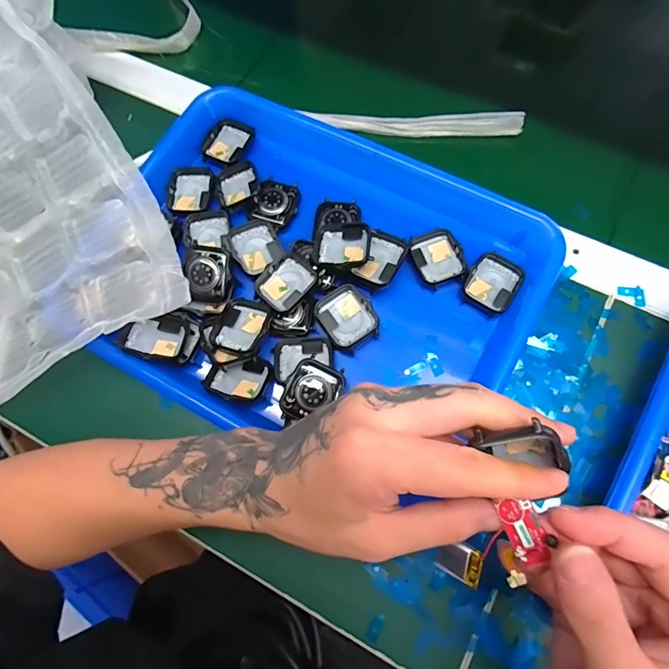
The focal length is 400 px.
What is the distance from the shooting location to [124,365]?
0.966 ft

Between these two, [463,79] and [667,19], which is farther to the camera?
[463,79]

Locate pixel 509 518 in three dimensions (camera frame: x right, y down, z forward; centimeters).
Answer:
(7.4, 7.7, 16.5)

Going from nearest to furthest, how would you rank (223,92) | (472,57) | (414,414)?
(414,414) < (223,92) < (472,57)

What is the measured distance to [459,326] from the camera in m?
0.308

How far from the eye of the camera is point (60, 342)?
0.979 feet

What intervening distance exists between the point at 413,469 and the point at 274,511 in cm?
7.2

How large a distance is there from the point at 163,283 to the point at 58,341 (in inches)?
3.63

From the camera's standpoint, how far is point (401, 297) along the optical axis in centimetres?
31.6

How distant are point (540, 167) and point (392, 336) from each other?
20.52 inches

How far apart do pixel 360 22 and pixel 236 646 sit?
106.17 inches

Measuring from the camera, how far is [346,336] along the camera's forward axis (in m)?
0.300

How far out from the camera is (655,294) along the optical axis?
0.306m

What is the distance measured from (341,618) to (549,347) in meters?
0.239

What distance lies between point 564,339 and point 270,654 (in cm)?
34.1

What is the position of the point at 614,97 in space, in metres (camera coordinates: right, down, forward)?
(0.619, -0.519, 0.891)

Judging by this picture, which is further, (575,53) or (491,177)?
(575,53)

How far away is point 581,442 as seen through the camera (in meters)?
0.282

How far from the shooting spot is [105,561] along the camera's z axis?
78.8 centimetres

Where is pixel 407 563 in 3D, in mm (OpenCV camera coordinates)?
(50, 155, 266)

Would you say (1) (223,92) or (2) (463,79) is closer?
(1) (223,92)

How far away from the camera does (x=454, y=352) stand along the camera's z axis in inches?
11.97

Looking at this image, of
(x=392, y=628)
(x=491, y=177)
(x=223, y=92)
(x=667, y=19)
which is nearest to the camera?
(x=392, y=628)
